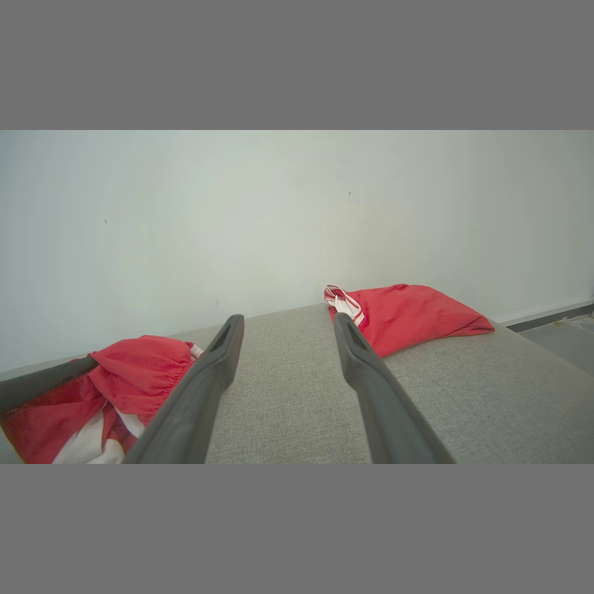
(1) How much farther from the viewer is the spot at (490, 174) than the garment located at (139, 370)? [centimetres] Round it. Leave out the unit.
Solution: 35
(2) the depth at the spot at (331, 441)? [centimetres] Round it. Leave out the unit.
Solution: 20
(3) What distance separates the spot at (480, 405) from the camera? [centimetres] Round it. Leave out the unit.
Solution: 21
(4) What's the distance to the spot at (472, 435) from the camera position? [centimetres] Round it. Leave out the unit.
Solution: 19
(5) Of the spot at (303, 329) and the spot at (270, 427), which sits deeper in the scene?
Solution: spot at (303, 329)
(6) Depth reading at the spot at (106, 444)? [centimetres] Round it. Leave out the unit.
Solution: 18
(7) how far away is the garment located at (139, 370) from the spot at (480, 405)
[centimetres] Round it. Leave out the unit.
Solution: 32
